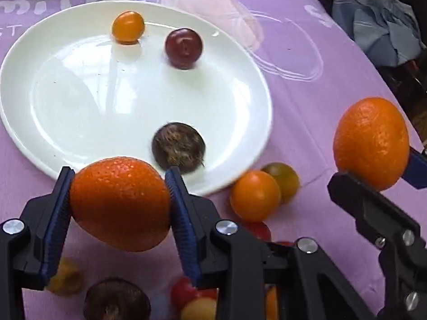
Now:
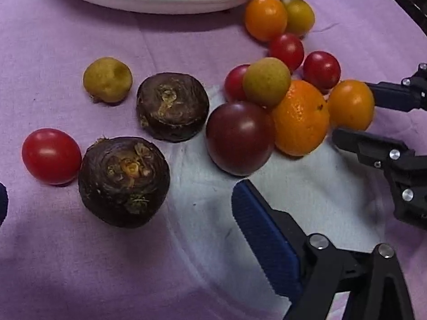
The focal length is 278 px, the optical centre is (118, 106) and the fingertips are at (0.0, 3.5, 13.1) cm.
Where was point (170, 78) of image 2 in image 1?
[117, 293]
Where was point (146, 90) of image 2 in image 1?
[93, 301]
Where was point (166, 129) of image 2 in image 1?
out of view
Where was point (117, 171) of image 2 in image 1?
out of view
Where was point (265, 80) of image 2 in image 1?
out of view
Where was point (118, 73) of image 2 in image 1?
[69, 282]
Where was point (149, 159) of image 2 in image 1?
out of view
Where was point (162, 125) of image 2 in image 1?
out of view
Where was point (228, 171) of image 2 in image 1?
out of view
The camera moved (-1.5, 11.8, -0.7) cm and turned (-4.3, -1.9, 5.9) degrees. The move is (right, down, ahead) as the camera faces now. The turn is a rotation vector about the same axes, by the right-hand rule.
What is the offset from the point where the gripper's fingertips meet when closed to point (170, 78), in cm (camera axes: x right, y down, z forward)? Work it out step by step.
In image 1: (117, 293)
Lens distortion: too large to triangulate
Depth ≈ 15.7 cm
Right of the camera = (x - centre x) * depth / focal length = (170 - 118) * 15.7 / 278 = 2.9 cm
Down from the camera = (y - centre y) * depth / focal length = (78 - 106) * 15.7 / 278 = -1.6 cm
Offset = (right, down, depth) - fingertips = (2.9, -1.6, 15.7) - (0.0, 3.5, 13.1) = (2.9, -5.1, 2.6) cm
If I closed now, would that point be between the fingertips? no
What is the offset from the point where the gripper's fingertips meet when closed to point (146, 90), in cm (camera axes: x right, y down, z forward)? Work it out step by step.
In image 1: (93, 301)
Lens distortion: too large to triangulate
Depth ≈ 15.6 cm
Right of the camera = (x - centre x) * depth / focal length = (146 - 118) * 15.6 / 278 = 1.6 cm
Down from the camera = (y - centre y) * depth / focal length = (90 - 106) * 15.6 / 278 = -0.9 cm
Offset = (right, down, depth) - fingertips = (1.6, -0.9, 15.6) - (0.0, 3.5, 13.1) = (1.6, -4.4, 2.5) cm
If I closed now, would that point be between the fingertips? no
